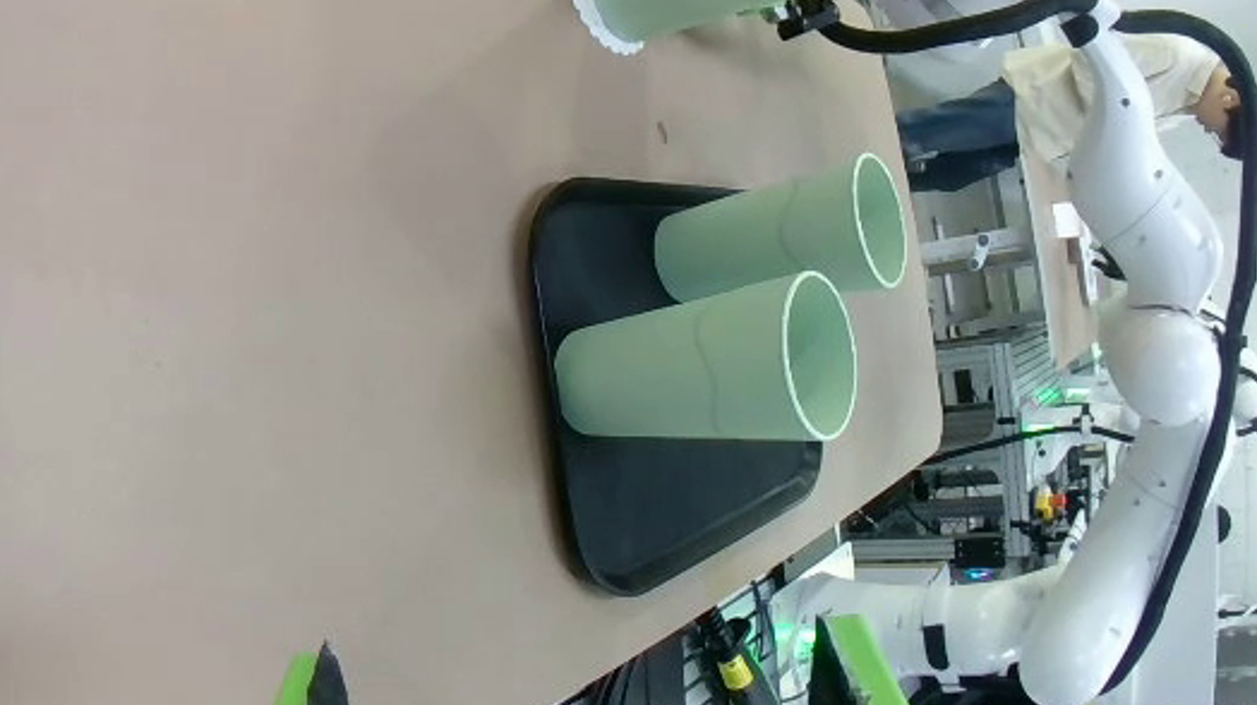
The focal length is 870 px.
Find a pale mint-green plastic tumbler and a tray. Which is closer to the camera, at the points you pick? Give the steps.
Pale mint-green plastic tumbler: at (752, 360), depth ≈ 40.9 cm
Tray: at (651, 504), depth ≈ 56.9 cm
Compare the depths: 40.9 < 56.9
Closer to the camera: pale mint-green plastic tumbler
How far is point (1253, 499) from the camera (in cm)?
408.7
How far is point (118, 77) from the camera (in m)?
0.323
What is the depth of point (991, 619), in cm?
86.6
